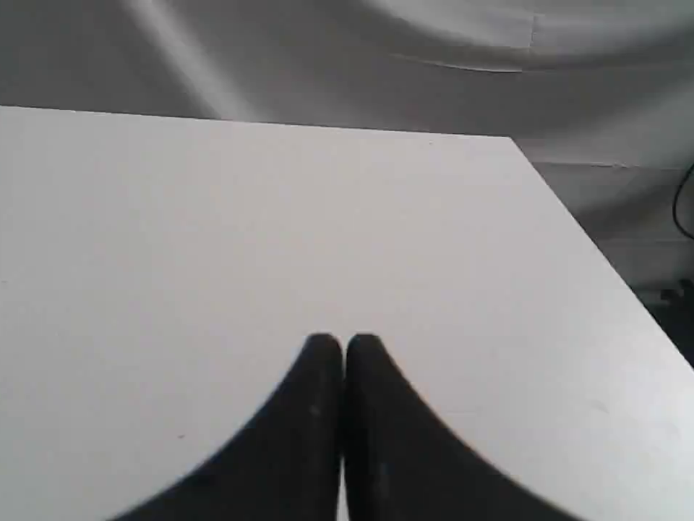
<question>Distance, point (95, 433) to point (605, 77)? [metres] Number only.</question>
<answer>1.316</answer>
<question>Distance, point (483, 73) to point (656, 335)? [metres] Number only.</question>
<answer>0.924</answer>
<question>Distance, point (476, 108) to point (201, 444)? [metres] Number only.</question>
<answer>1.134</answer>
